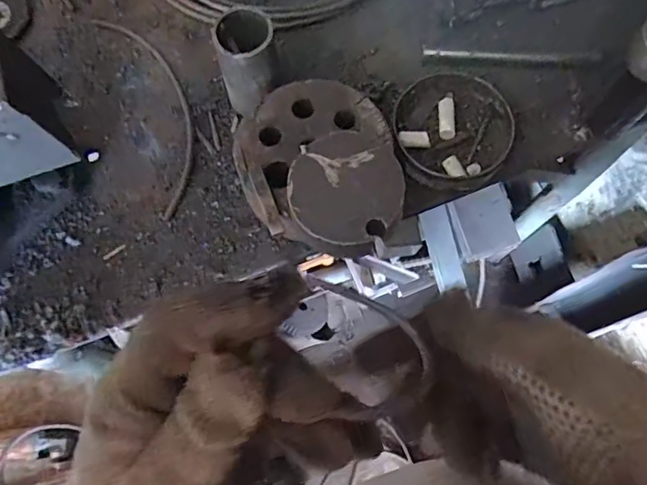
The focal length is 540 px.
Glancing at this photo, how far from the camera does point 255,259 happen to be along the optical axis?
0.387m

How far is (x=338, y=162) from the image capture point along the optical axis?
329mm

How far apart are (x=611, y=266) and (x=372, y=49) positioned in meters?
0.704

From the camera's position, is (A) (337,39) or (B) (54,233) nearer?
(B) (54,233)

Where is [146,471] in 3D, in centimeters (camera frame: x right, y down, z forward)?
(-6.0, 7.7, 18.2)

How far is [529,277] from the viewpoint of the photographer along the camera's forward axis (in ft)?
3.808

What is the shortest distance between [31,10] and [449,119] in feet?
1.187

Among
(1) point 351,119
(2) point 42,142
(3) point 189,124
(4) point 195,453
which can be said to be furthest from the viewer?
(3) point 189,124

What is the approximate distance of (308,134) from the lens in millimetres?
374

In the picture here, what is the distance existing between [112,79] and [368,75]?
20.9 centimetres

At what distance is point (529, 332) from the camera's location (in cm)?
24.7

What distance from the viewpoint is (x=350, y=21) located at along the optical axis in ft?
1.480

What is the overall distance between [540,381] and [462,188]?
192mm

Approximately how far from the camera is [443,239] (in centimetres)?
106.0

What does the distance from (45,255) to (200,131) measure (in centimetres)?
14.5

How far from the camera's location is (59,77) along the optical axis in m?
0.439

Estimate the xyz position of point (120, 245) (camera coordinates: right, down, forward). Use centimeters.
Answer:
(-14.9, 0.2, 39.4)

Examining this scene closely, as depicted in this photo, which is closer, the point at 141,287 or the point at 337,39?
the point at 141,287

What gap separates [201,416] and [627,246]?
96.1cm

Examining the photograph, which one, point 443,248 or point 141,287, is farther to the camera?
point 443,248

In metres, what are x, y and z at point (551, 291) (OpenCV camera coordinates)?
(0.474, 0.102, 1.118)

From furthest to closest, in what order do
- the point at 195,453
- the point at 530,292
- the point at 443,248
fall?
the point at 530,292, the point at 443,248, the point at 195,453

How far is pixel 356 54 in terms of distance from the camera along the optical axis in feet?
1.457
